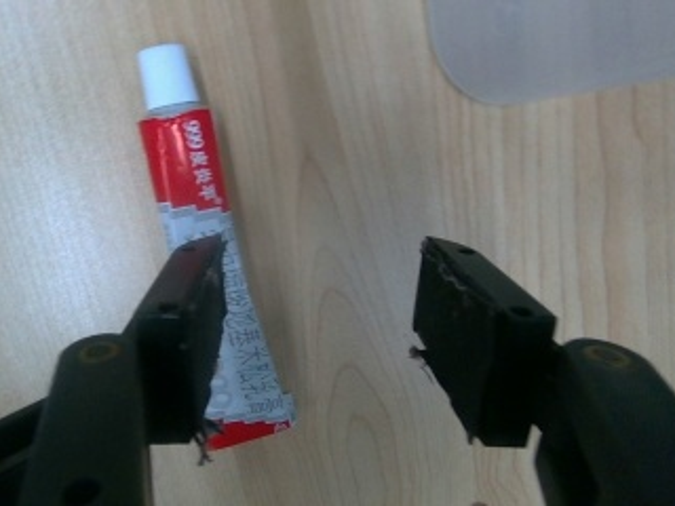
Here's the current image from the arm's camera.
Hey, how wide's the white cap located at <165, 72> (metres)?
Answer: ~0.014 metres
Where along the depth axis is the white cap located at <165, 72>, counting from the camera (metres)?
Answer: ~0.125 metres
